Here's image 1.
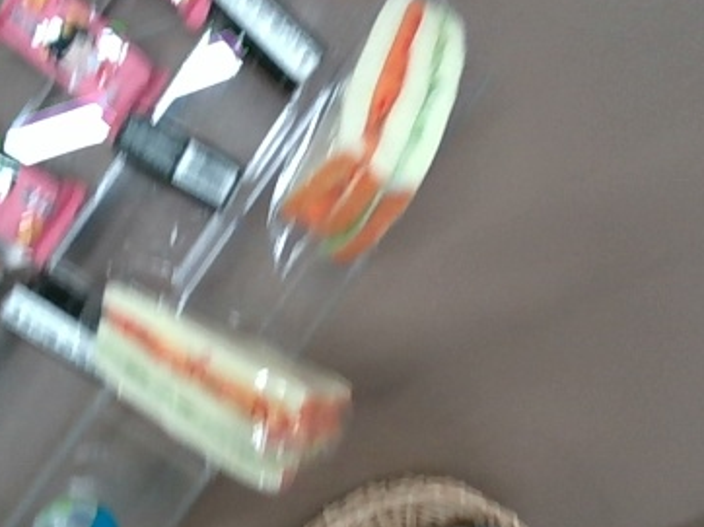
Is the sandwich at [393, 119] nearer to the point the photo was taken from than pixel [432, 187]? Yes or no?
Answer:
yes
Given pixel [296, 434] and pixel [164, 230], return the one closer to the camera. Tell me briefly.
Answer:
Pixel [296, 434].
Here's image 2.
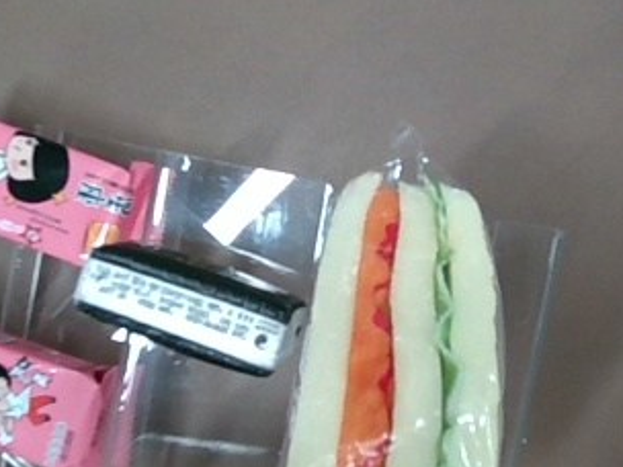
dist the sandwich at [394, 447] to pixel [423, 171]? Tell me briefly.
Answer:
Looks like 23.7 cm.
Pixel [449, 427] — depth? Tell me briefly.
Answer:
Depth: 19.6 cm.
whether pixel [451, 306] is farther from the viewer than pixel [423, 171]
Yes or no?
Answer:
no
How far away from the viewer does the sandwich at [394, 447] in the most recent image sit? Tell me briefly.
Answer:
Roughly 19.4 cm from the viewpoint.
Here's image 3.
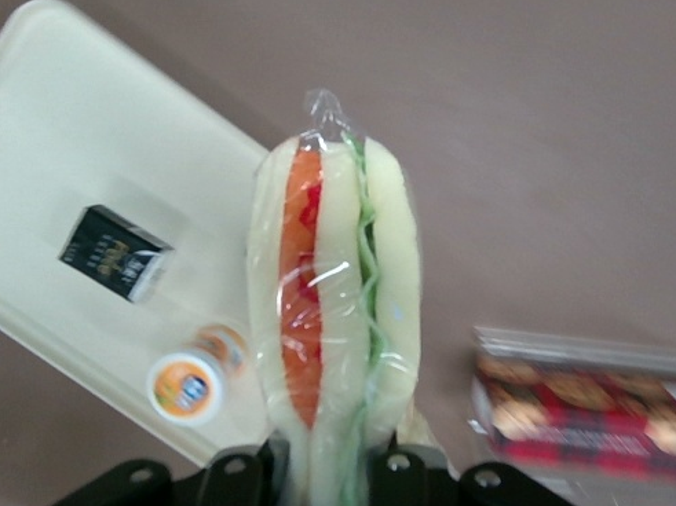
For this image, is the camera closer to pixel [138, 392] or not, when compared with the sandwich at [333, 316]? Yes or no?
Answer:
no
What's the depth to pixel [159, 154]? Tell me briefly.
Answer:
Looks like 45.9 cm.
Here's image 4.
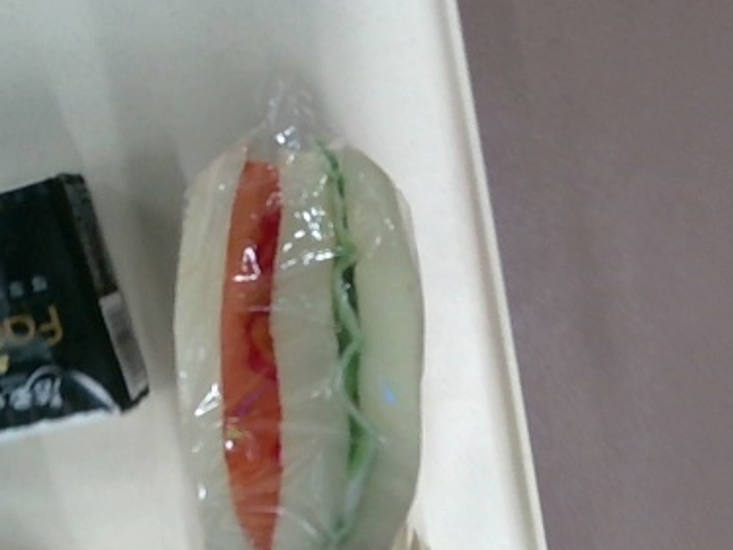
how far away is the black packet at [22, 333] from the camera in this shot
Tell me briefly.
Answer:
Roughly 21.6 cm.
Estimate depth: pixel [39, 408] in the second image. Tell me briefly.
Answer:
37.0 cm.
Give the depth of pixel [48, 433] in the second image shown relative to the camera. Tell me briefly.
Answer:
Looks like 37.1 cm.
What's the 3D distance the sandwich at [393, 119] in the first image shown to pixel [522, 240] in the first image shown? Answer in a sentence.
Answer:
It comes to 29.1 cm.
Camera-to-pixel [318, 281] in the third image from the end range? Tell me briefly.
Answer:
23.0 cm or so.
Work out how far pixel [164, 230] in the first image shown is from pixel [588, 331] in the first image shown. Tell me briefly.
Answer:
Estimated: 35.0 cm.
